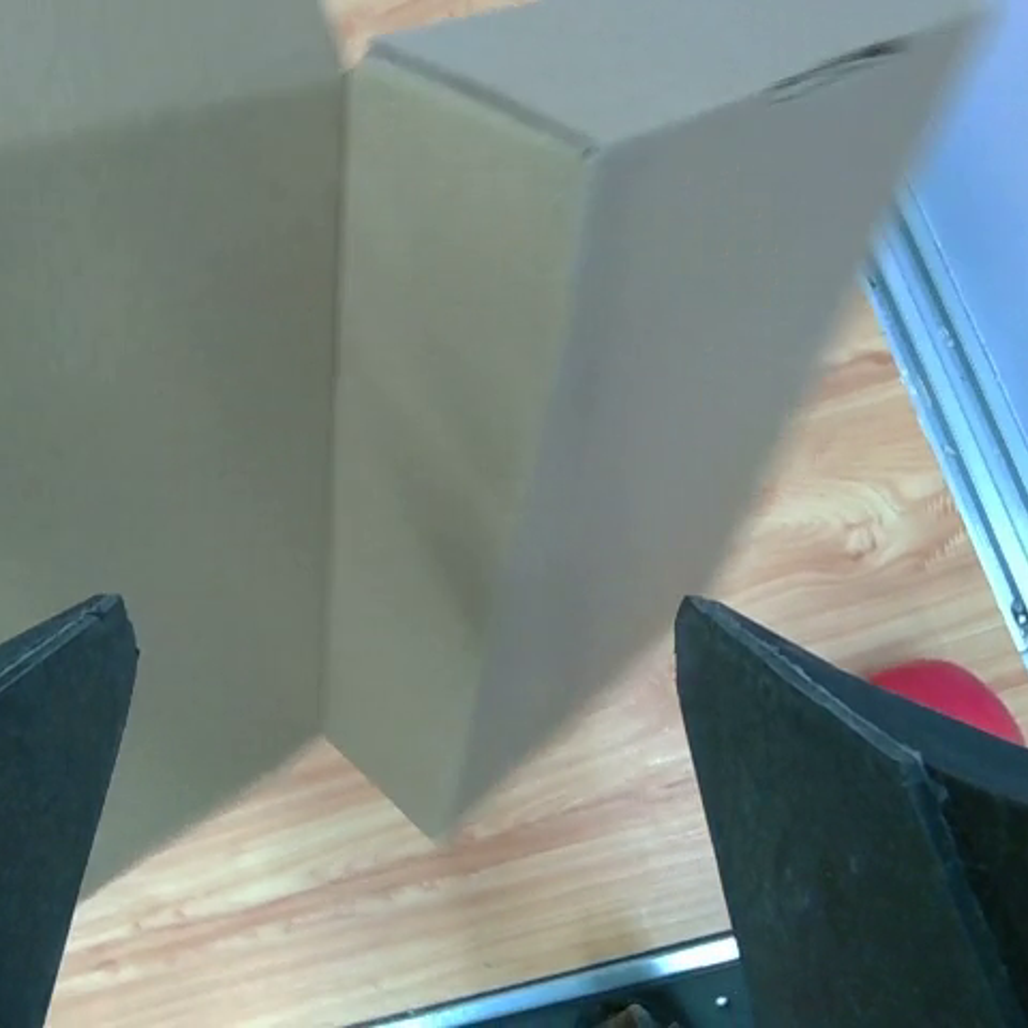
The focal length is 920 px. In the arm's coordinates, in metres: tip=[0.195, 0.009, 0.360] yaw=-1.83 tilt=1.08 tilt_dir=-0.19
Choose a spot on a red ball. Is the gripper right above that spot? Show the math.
Red ball: pixel (956, 686)
Going straight down, the gripper lands at: (490, 673)
Gap right in the picture: about 0.208 m
Gap up in the picture: about -0.009 m
Picture right, in the arm's axes = (cos(yaw), sin(yaw)) = (cos(-1.83), sin(-1.83)) = (-0.256, -0.967)
Picture up, in the arm's axes = (-sin(yaw), cos(yaw)) = (0.967, -0.256)
Move = gap right * picture right + gap up * picture up = 0.208 * (-0.256, -0.967) + (-0.009) * (0.967, -0.256) = (-0.062, -0.199) m
Target = tip + move = (0.195, 0.009) + (-0.062, -0.199) = (0.133, -0.190) m
Distance to move = sqrt((-0.062)^2 + (-0.199)^2) = 0.208 m
Lined up (within 0.02 m)? 0.208 >= 0.02, so no
